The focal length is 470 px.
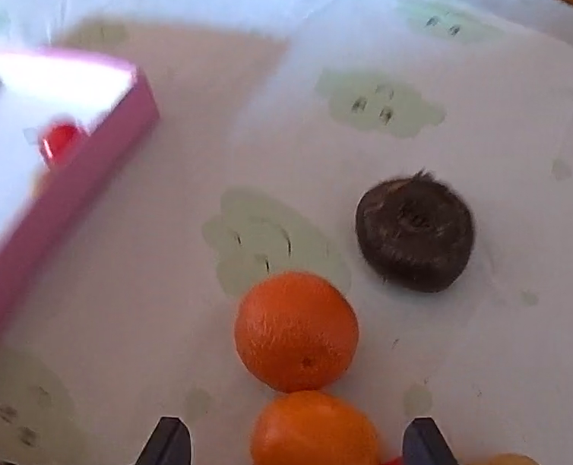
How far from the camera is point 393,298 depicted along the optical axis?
17.1 centimetres

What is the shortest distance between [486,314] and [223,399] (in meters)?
0.103

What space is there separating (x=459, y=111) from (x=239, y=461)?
0.189 metres

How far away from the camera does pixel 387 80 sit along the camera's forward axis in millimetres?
236

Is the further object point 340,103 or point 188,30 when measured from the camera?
point 188,30

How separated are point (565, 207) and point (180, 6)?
0.916ft

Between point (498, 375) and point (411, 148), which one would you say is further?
point (411, 148)

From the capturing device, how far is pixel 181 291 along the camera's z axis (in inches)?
7.22

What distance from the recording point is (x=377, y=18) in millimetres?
268

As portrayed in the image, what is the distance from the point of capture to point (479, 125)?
21.3 centimetres

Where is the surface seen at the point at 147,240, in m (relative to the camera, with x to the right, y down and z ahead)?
(-0.061, 0.003, 0.199)

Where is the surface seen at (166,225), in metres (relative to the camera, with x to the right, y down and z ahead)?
(-0.053, -0.004, 0.202)

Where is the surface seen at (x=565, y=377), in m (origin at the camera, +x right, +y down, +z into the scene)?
(0.104, 0.051, 0.145)

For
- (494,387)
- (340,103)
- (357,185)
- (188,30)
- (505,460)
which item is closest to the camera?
(505,460)

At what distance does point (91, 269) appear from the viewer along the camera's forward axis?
19.4 cm

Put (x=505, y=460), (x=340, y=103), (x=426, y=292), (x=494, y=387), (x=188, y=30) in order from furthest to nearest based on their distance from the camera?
(x=188, y=30)
(x=340, y=103)
(x=426, y=292)
(x=494, y=387)
(x=505, y=460)

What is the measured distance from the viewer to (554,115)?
0.696 feet

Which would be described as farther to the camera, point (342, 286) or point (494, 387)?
point (342, 286)

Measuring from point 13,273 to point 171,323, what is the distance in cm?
7.7

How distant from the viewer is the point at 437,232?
0.161 m

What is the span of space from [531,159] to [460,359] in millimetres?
107

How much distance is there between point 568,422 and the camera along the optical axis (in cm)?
13.6

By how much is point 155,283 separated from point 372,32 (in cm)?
19.1
